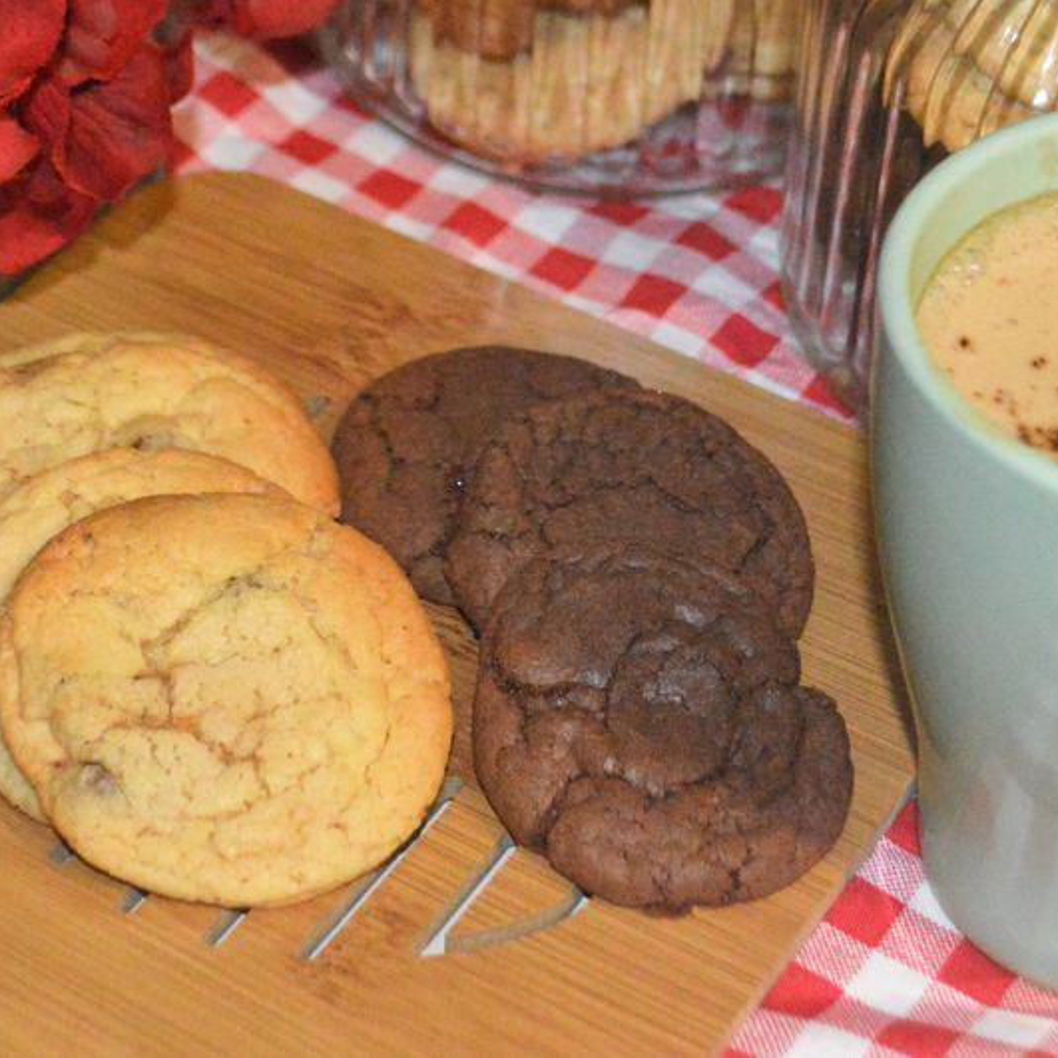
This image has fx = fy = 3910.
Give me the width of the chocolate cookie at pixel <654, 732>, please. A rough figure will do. 6 centimetres
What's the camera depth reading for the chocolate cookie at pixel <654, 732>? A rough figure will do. 56 centimetres
